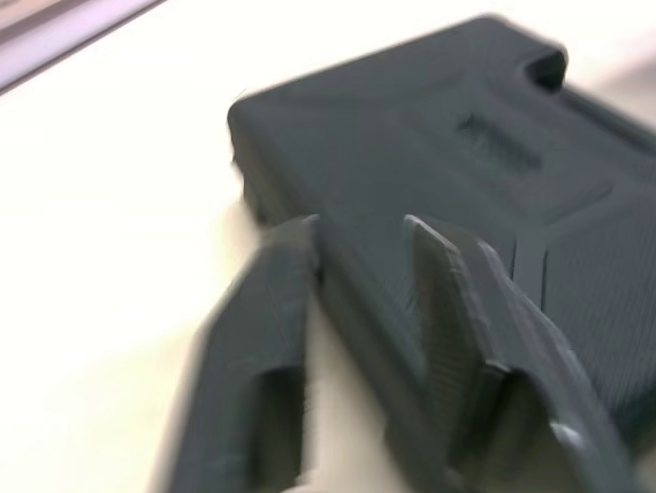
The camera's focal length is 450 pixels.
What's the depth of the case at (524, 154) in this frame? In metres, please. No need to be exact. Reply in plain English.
About 0.19m.
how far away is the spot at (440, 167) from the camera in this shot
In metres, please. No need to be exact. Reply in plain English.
About 0.18m.
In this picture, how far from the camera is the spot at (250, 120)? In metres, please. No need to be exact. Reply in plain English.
It's about 0.21m away.
